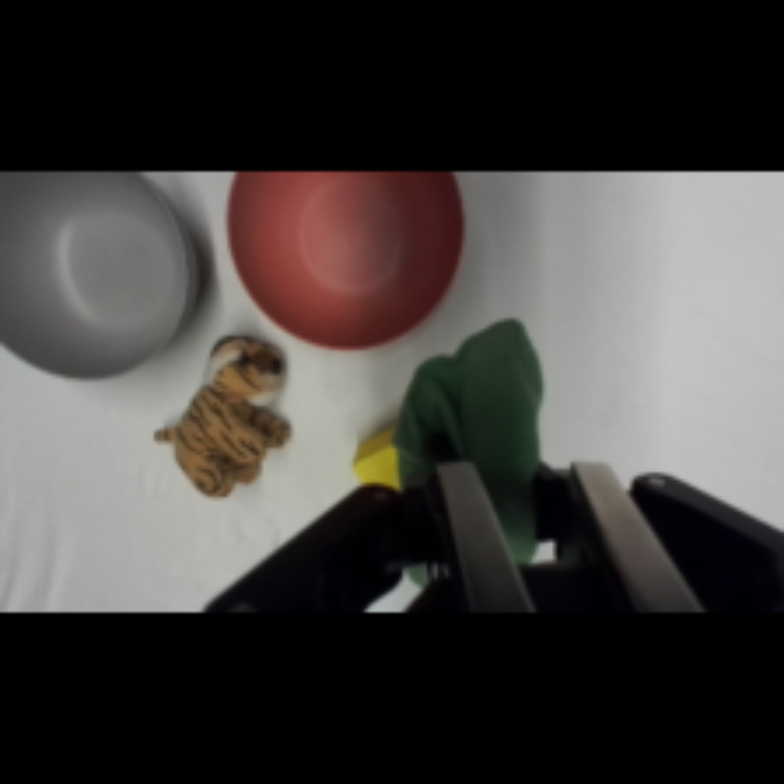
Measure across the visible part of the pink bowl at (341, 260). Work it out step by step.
Real size ≈ 16.8 cm
Opposite edges: (236, 260), (456, 260)
Apparent size = 456 − 236 = 220 px
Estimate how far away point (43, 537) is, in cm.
43.4
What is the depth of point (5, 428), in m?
0.406
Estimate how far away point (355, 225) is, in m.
0.359
